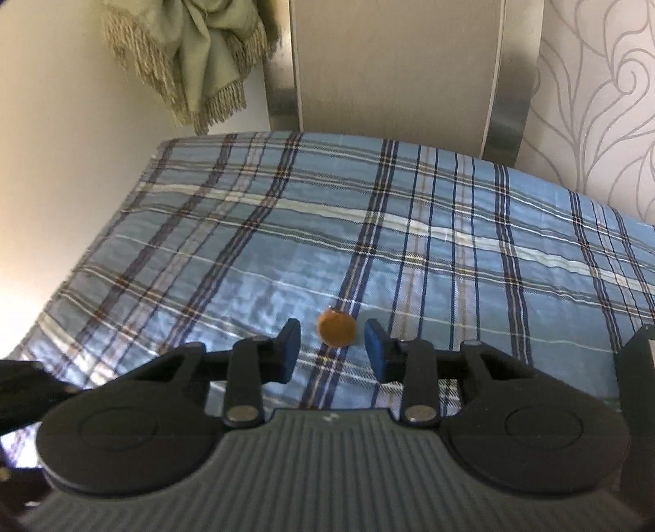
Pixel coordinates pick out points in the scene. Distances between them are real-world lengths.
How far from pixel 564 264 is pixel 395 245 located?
16.8 centimetres

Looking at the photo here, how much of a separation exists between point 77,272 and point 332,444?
33.6cm

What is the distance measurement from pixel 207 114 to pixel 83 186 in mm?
214

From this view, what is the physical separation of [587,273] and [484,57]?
0.289m

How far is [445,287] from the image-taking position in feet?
0.702

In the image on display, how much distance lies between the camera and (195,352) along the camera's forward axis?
79mm

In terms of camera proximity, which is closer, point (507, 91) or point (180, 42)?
point (180, 42)

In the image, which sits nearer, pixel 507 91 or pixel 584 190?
pixel 507 91

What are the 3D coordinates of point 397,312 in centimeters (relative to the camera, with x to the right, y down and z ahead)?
(4.4, 4.2, 20.0)

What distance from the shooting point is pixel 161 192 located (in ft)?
1.065

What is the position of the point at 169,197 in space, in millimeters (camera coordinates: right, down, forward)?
(-190, -64, 315)

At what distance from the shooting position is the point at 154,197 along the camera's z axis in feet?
1.056

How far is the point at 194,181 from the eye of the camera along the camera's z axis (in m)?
0.331

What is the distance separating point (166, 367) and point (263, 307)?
0.134 meters

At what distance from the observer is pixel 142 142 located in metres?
0.379

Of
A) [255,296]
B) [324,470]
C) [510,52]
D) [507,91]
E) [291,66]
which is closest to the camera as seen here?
[324,470]

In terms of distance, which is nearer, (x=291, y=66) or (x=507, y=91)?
(x=507, y=91)

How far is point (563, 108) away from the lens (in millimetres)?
328

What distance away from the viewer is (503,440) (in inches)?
1.67

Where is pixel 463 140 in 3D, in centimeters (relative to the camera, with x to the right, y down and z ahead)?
(18.8, -16.0, 38.9)

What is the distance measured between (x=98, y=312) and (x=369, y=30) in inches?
17.63

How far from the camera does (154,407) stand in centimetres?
5.1

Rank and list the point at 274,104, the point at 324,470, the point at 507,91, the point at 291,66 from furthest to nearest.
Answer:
the point at 274,104 > the point at 291,66 > the point at 507,91 > the point at 324,470
